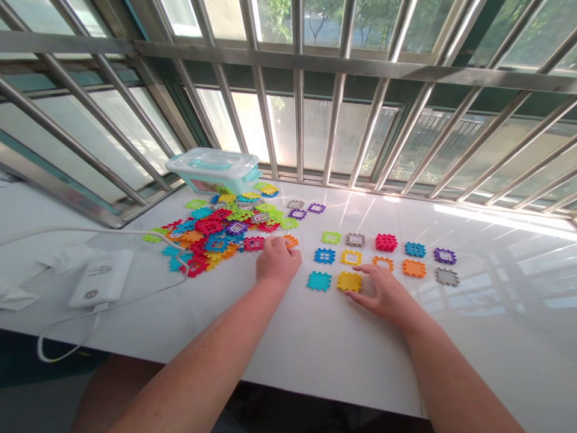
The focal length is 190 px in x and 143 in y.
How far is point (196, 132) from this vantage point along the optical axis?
0.75m

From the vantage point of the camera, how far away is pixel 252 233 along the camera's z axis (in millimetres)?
542

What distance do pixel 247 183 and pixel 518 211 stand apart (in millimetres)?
990

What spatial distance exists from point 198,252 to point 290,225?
0.811 feet

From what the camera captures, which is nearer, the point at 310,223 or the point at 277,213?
the point at 277,213

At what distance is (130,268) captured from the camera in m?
0.50

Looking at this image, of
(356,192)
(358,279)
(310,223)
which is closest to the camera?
(358,279)

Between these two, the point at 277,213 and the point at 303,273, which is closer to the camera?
the point at 303,273

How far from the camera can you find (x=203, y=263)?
1.589ft

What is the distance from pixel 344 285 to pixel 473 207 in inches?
25.96

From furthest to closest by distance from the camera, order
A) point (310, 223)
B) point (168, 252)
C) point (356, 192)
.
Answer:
point (310, 223) → point (356, 192) → point (168, 252)

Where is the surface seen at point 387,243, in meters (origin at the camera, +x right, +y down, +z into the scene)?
(0.262, 0.093, 0.455)

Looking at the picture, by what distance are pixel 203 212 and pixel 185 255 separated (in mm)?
173

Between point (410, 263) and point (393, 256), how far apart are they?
1.70 inches

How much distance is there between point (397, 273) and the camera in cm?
42.3

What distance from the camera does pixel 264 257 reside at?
42.5 centimetres

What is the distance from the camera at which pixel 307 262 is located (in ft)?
1.52

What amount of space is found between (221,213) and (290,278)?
33.7cm

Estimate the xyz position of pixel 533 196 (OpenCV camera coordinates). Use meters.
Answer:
(0.817, -0.091, 0.490)

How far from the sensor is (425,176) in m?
3.33

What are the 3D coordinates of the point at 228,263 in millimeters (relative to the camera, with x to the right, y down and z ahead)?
(-142, 151, 485)

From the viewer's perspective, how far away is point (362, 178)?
72.6cm
